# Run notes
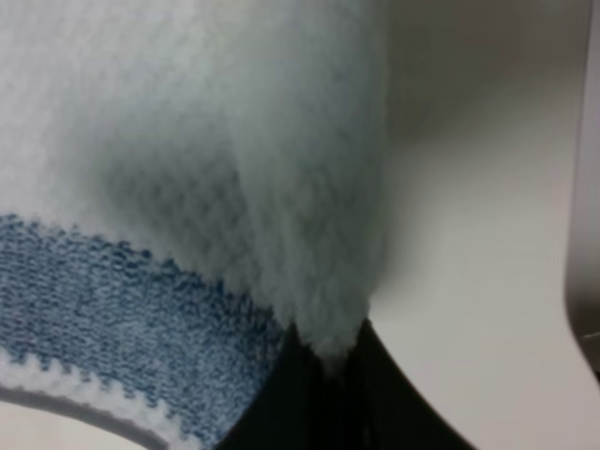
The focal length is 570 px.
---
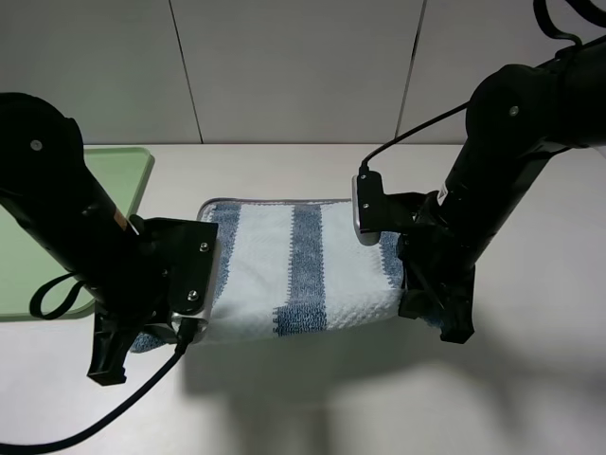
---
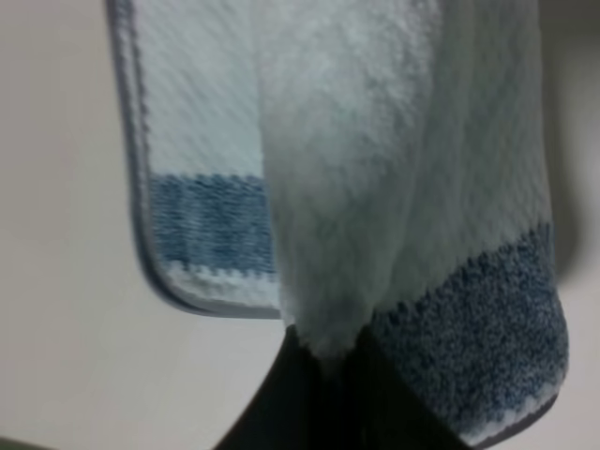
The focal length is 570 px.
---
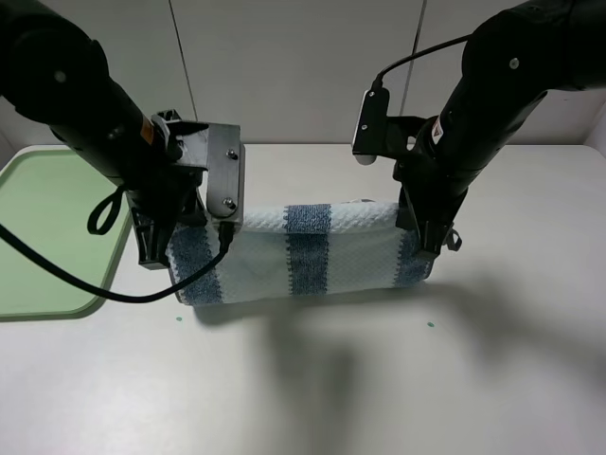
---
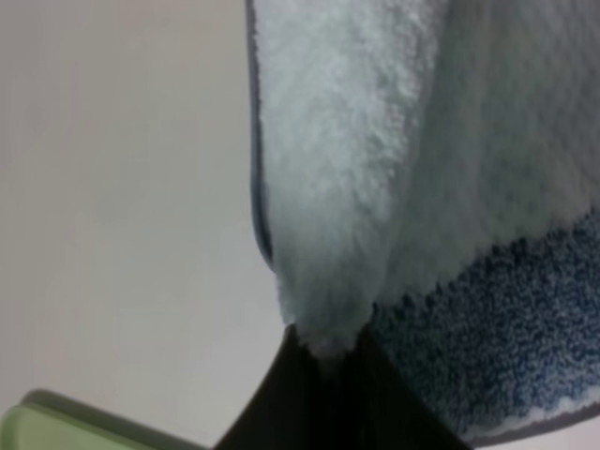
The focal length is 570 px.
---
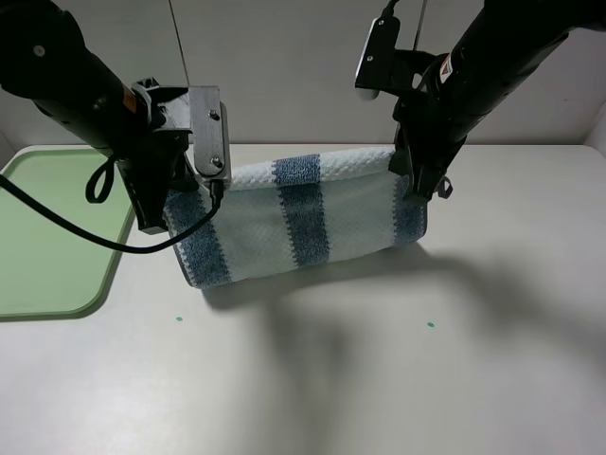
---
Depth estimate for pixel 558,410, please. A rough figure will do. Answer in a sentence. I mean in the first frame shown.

Its depth is about 224 millimeters.

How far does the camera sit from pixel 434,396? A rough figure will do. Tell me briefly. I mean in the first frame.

About 216 millimeters.

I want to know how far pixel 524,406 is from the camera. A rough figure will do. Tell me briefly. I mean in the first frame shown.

Approximately 222 millimeters.

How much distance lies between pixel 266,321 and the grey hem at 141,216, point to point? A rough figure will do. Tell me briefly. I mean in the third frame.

Straight line: 79 millimeters.

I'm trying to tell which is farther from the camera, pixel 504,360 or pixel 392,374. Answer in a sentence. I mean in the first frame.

Pixel 504,360 is further away.

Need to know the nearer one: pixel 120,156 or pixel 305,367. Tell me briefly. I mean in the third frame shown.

Looks like pixel 305,367.

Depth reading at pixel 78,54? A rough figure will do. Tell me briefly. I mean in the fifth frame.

Estimated at 319 millimeters.

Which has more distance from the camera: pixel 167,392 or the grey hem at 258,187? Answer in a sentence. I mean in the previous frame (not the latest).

Pixel 167,392 is more distant.

